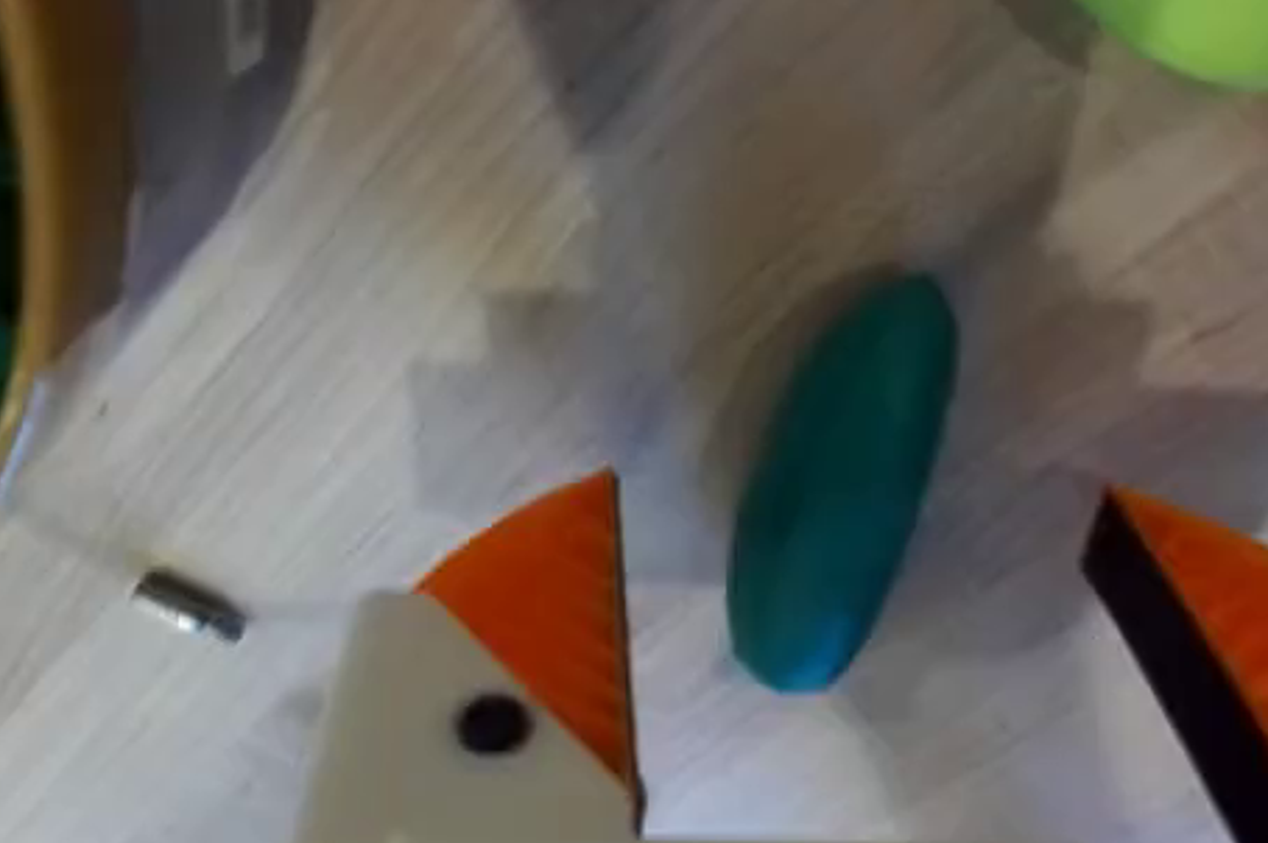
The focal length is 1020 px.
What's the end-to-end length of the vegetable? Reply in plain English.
Lengthwise, the vegetable comes in at around 0.087 m.

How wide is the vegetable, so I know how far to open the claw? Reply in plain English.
The real-world width of the vegetable is close to 0.031 m.

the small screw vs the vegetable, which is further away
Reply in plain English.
Given the small screw and the vegetable, the farther one from the lens is the small screw.

